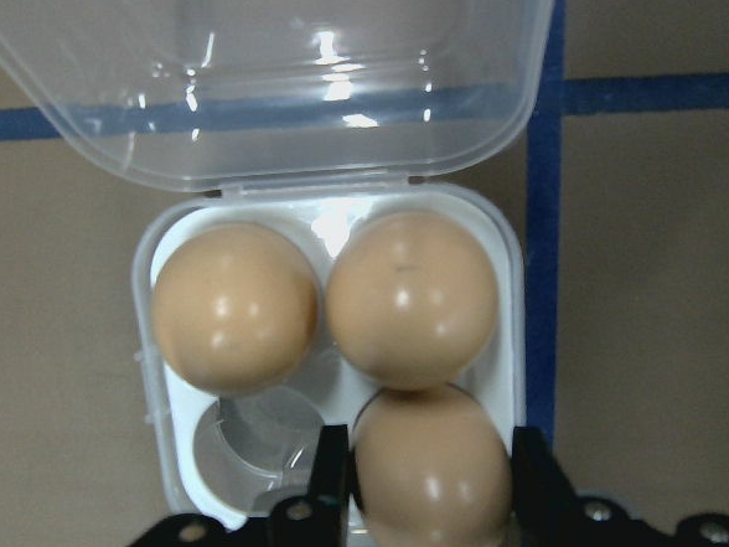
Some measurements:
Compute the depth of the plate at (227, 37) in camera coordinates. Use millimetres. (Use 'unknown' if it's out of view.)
unknown
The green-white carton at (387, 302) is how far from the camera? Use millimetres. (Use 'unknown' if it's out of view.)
unknown
